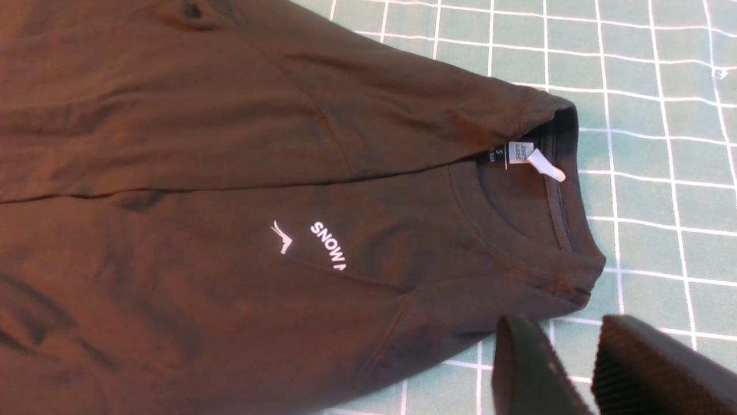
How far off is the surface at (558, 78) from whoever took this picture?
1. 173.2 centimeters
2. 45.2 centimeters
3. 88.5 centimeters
2
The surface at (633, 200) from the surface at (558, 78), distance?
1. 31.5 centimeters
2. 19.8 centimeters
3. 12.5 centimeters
3
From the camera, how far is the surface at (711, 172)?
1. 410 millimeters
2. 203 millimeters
1
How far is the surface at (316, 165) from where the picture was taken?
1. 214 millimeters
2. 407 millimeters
2
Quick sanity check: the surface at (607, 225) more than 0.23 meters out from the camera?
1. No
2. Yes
2
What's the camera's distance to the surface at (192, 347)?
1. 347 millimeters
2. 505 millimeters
1
